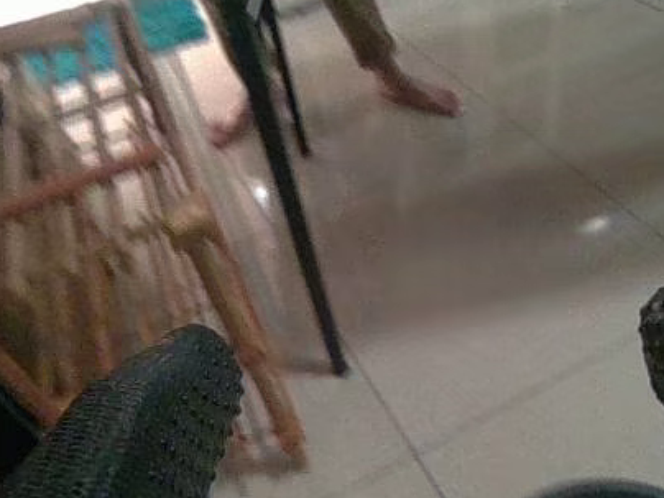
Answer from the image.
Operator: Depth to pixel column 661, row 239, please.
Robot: 104.3 cm.
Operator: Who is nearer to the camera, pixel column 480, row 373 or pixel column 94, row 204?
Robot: Pixel column 94, row 204.
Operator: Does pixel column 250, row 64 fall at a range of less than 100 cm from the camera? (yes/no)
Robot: Yes.
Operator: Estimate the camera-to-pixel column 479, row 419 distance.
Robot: 88.9 cm.
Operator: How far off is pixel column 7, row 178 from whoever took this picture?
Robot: 68.4 cm.
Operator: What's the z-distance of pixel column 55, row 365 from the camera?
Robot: 71.8 cm.
